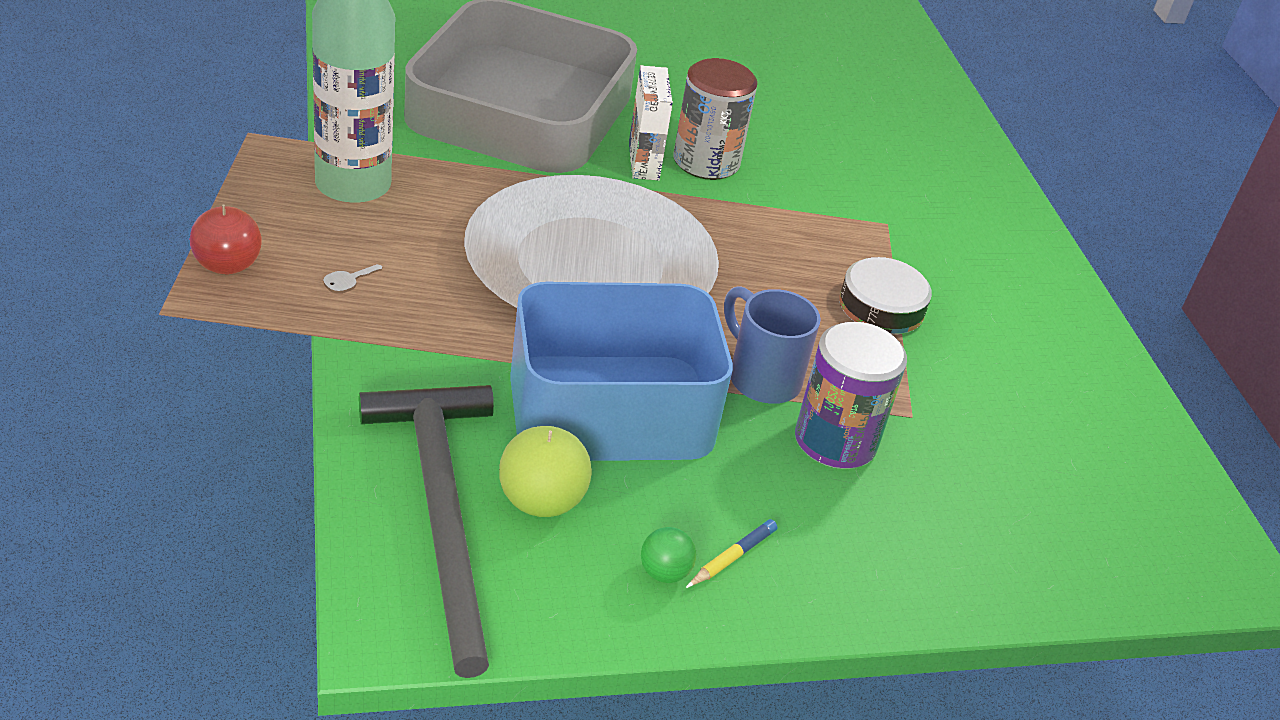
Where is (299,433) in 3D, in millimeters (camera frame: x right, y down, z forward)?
(-477, 103, 2033)

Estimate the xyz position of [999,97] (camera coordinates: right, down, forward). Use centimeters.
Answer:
(75.1, -54.9, 303.2)

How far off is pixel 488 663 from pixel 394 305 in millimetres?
420

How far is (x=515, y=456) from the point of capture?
112.7 cm

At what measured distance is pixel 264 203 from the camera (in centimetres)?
142.2

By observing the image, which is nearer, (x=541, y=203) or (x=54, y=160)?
(x=541, y=203)

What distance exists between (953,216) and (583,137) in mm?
409

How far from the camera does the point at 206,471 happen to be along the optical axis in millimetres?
1957

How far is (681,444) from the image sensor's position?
3.995 feet

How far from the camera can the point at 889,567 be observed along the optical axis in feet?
3.838

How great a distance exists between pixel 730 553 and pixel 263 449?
1041mm

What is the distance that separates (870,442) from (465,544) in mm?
359

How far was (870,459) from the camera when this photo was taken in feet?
4.107

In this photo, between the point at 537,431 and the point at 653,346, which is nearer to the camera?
the point at 537,431

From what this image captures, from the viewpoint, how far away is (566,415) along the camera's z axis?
1.176m

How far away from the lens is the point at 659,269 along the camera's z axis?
4.658 feet

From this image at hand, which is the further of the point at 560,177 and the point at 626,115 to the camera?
the point at 626,115
